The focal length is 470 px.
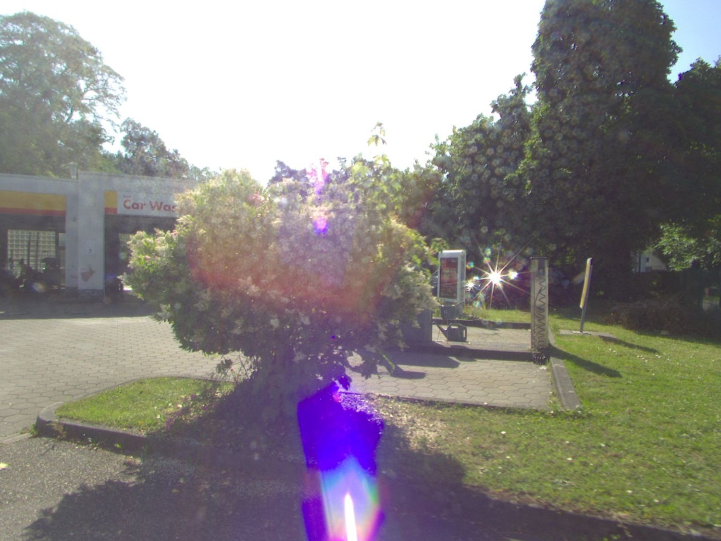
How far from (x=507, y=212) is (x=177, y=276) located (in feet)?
59.4

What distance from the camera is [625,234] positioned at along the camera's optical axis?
53.5 ft

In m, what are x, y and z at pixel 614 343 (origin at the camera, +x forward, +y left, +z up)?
(9.02, -4.61, -1.28)

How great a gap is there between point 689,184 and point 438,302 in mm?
12477

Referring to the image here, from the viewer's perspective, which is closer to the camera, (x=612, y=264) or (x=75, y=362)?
(x=75, y=362)

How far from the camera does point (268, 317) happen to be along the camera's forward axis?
342 centimetres

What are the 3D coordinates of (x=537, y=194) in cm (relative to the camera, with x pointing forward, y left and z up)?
(1576, -565, 236)

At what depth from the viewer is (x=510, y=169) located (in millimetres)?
19434

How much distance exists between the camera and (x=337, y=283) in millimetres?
3351

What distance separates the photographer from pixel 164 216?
703 inches

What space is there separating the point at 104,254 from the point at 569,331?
1532 centimetres

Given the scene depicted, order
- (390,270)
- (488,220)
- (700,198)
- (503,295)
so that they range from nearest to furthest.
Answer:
1. (390,270)
2. (700,198)
3. (503,295)
4. (488,220)

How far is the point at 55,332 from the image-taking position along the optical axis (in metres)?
9.58

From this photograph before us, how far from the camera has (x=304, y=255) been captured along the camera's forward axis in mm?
3778

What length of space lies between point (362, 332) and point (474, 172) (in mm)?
17310

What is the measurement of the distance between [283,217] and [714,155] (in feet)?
48.3

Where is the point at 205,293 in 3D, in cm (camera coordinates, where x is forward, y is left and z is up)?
(351, 119, -17)

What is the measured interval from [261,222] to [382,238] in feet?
4.01

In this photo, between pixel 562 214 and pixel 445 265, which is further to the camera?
pixel 562 214

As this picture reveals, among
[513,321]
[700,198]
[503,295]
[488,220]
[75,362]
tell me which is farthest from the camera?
[488,220]

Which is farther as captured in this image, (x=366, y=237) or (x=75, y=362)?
(x=75, y=362)

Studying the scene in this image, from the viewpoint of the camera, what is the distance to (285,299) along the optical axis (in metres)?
3.34

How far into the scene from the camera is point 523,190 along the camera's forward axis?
54.4 ft
